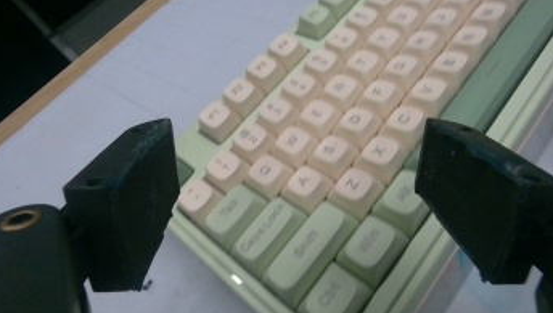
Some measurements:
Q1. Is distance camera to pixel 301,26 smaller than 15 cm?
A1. No.

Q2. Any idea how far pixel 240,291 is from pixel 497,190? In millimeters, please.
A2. Close to 99 mm.

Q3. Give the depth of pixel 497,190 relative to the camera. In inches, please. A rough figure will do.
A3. Approximately 3 in.

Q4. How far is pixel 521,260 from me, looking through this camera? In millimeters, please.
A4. It's roughly 72 mm from the lens.

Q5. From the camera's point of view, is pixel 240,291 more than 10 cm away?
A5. Yes.

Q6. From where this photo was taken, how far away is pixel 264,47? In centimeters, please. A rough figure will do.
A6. That's 27 cm.

